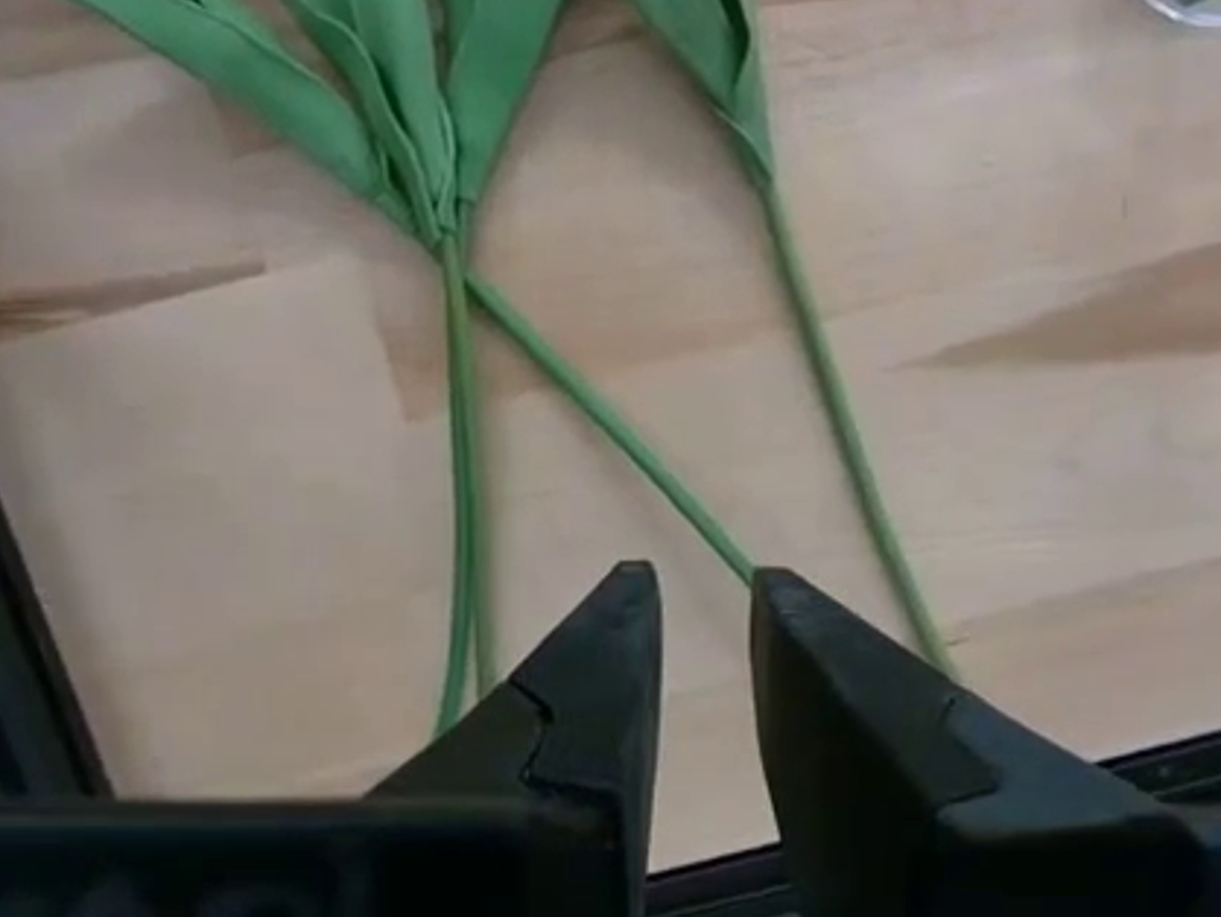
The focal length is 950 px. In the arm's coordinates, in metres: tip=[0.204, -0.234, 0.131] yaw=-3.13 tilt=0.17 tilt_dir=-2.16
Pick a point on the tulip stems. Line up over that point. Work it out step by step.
Tulip stems: pixel (617, 436)
Going straight down, the gripper lands at: (620, 415)
Offset right in the image ≈ 0.000 m
Offset up in the image ≈ -0.006 m
Image right, in the arm's axes = (cos(yaw), sin(yaw)) = (cos(-3.13), sin(-3.13)) = (-1.000, -0.012)
Image up, in the arm's axes = (-sin(yaw), cos(yaw)) = (0.012, -1.000)
Move = offset right × image right + offset up × image up = 0.000 × (-1.000, -0.012) + (-0.006) × (0.012, -1.000) = (0.000, 0.006) m
Target = tip + move = (0.204, -0.234) + (0.000, 0.006) = (0.204, -0.228) m
Length of the move = √(0.000² + 0.006²) = 0.006 m
Lined up before the move (within 0.02 m)? 0.006 < 0.02, so yes
